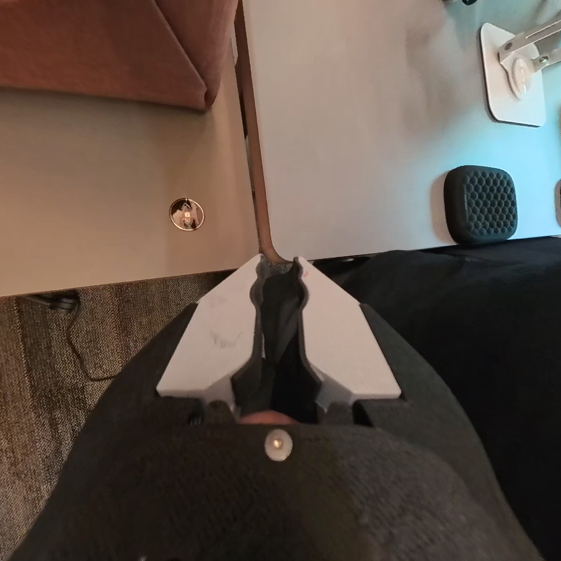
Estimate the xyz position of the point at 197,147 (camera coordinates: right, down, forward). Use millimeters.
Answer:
(-91, -145, 257)

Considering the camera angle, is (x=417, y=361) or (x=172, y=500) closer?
(x=172, y=500)

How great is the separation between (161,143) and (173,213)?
7.3 cm

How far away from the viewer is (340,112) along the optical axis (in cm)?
29.0

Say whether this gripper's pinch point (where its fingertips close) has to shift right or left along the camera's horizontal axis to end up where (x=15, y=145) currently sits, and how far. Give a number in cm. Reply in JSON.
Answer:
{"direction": "left", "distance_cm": 22.3}

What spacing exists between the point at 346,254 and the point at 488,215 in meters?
0.28

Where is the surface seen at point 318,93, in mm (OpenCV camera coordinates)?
(45, -221, 278)

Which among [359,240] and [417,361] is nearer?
[417,361]

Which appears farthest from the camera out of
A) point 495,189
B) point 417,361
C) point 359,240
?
point 495,189

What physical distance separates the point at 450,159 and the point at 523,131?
0.26 m

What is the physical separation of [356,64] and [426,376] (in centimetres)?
38.7

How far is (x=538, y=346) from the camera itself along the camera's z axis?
0.421 feet

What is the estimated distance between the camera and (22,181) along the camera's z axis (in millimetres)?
200

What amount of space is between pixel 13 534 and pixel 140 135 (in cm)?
127.7

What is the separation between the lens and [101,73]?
179 mm

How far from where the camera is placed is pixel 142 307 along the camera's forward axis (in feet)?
2.90

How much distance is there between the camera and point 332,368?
7.0cm

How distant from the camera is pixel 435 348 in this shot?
168 millimetres

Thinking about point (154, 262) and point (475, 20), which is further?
point (475, 20)

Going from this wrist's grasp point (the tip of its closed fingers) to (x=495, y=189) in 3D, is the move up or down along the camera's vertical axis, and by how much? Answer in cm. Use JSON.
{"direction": "up", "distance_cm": 13.7}

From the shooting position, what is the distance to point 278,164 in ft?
0.84

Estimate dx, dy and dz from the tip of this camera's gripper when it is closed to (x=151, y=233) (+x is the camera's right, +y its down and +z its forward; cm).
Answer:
(-13.0, -3.2, 8.7)

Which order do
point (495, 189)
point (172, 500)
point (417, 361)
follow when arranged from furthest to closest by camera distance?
point (495, 189)
point (417, 361)
point (172, 500)

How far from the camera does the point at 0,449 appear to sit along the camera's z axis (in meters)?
0.73

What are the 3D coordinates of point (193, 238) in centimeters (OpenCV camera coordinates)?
(-9.4, -4.5, 25.5)

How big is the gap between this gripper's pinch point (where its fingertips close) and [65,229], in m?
0.20

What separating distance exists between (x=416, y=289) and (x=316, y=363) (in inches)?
7.47
